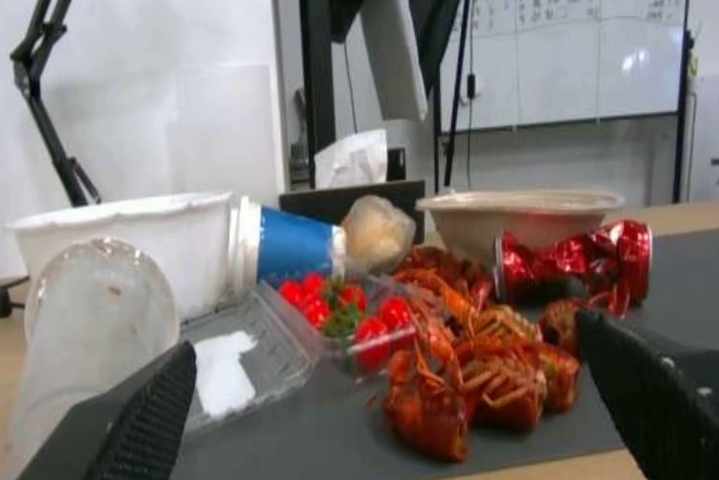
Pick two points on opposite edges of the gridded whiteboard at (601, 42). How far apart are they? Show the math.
True size ≈ 126.4 cm
Opposite edges: (467, 42), (682, 42)
Size in pixels = 682 - 467 = 215 px
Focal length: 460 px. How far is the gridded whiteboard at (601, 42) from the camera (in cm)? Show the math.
Depth = focal length * true size / size in pixels = 460 * 126.4 / 215 = 270.4 cm
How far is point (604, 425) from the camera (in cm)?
24.2
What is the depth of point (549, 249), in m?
0.402
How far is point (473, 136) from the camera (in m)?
2.643
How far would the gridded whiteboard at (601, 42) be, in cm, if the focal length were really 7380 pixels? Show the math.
Depth = focal length * true size / size in pixels = 7380 * 126.4 / 215 = 4338.8 cm
